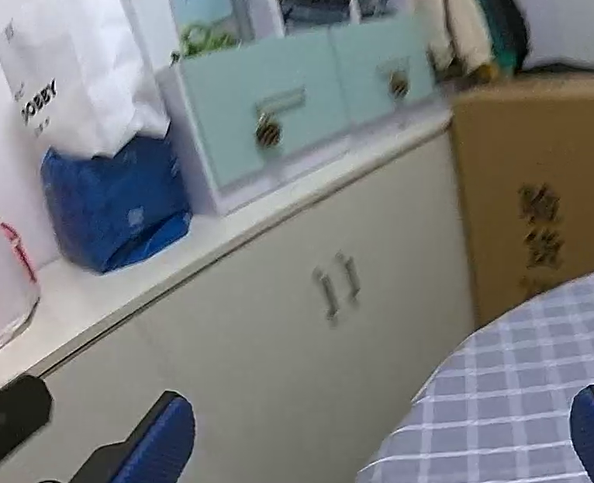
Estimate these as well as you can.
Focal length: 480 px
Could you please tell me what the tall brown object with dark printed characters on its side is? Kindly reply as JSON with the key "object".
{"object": "cardboard box"}
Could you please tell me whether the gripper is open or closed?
The gripper is open.
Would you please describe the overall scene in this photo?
The photo shows an indoor space with a long, low white cabinet against a wall, with bags and a pale green drawer unit on top. A large cardboard box stands at the right, and a rounded surface with a grey and white checked covering is in front of it. Parts of a black and blue gripper show along the bottom of the view.
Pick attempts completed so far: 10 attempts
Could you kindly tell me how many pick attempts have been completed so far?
10 pick attempts have been completed so far.
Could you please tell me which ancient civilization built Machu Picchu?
Machu Picchu was built by the Inca civilization.
What is the distance between the camera and the spot at (x=580, y=206)?
~98.3 cm
